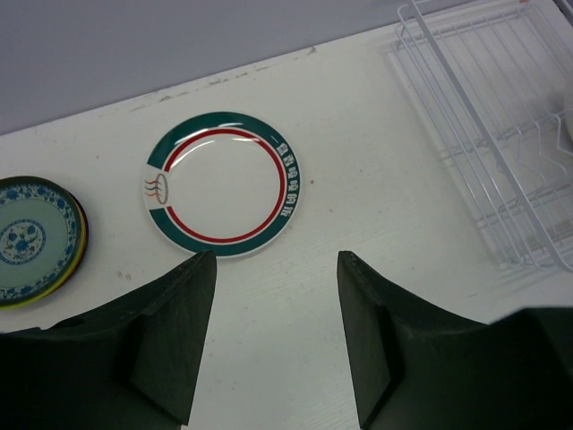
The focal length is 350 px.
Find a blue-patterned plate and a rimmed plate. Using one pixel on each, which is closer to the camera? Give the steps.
Blue-patterned plate: pixel (40, 219), depth ≈ 40.8 cm
Rimmed plate: pixel (221, 179), depth ≈ 46.2 cm
Compare the depths: 40.8 < 46.2
Closer to the camera: blue-patterned plate
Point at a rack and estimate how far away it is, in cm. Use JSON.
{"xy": [486, 73], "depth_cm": 54.4}
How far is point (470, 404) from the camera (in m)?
0.048
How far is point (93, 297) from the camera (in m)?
0.408
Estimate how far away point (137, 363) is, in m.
0.075
